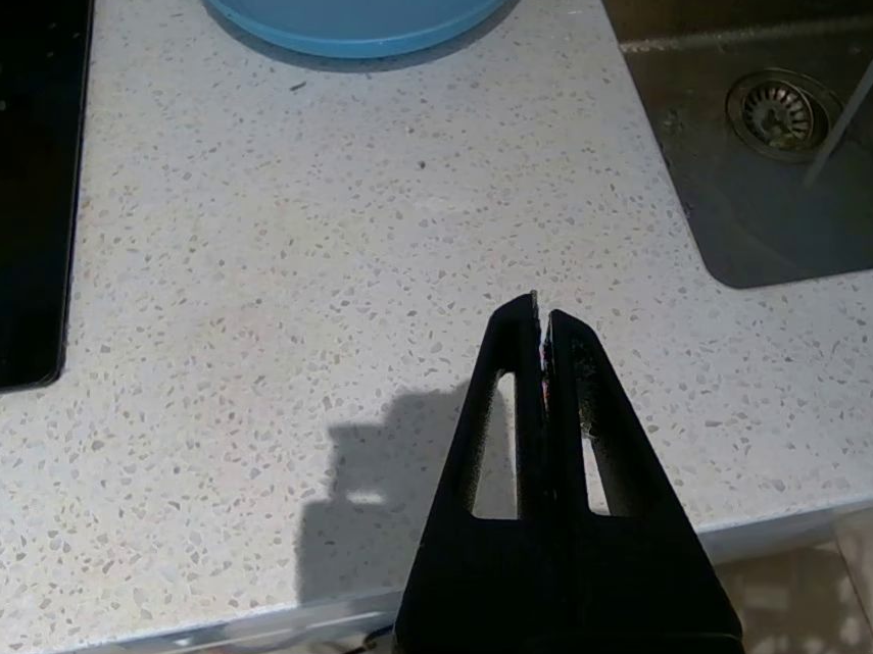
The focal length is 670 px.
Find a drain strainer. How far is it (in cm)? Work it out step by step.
Pixel: (784, 109)
Edge pixels: (734, 84), (824, 138)
Span in the image = sqrt((824 - 734)^2 + (138 - 84)^2) = 105 px
True span ≈ 9.6 cm
Distance from the camera = focal length * true span / span in the image = 670 * 9.6 / 105 = 61.3 cm
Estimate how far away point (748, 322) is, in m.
0.290
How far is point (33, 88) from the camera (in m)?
0.321
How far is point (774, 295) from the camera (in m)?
0.297
